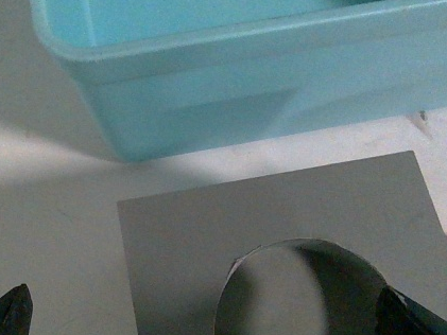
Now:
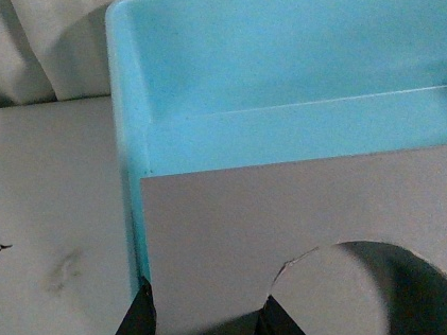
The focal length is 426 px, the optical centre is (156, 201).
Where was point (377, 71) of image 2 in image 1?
out of view
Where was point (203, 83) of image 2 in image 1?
out of view
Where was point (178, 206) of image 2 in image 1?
moved
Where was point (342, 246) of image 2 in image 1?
moved
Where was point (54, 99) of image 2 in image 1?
out of view
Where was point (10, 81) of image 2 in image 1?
out of view
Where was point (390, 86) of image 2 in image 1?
out of view
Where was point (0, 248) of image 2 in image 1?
out of view
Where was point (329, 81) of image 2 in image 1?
out of view
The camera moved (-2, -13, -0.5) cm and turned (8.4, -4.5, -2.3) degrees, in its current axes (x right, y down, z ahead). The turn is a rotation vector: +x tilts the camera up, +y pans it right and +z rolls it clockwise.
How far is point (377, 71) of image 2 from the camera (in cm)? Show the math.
Same point in image 1: out of view, so can't triangulate
Estimated depth ≈ 27.7 cm
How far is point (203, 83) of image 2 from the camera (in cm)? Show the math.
Same point in image 1: out of view, so can't triangulate
Estimated depth ≈ 26.9 cm
